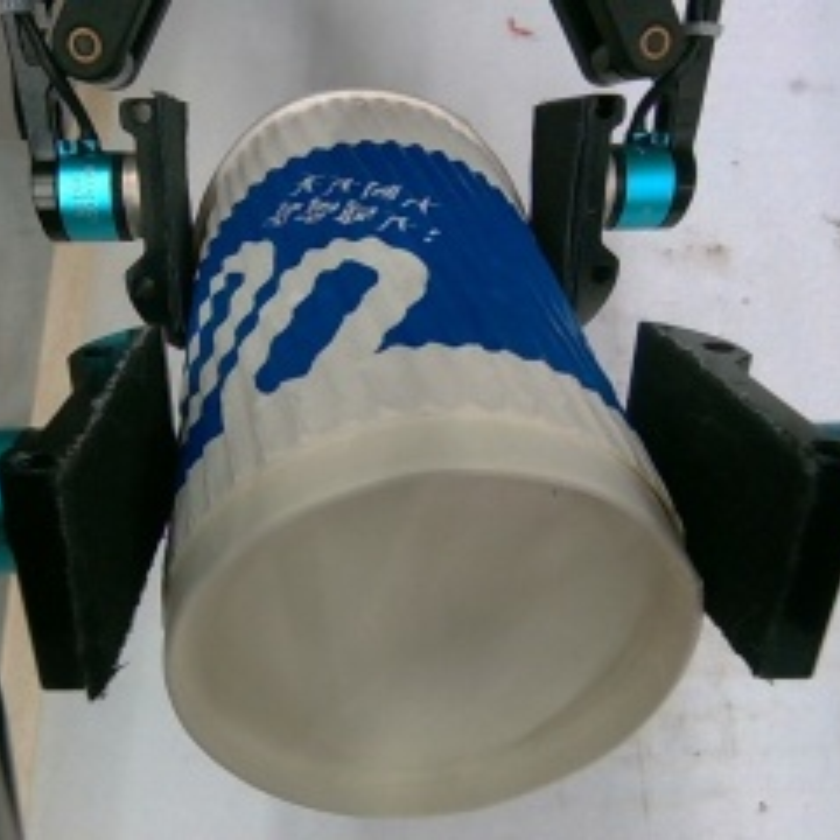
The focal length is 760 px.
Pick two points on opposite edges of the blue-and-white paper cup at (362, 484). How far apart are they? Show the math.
Real size: about 10.2 cm
Edge pixels: (213, 182), (514, 791)
Apparent size = sqrt((514 - 213)^2 + (791 - 182)^2) = 679 px
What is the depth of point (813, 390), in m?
0.246
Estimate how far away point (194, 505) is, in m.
0.076
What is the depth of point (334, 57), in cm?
27.4
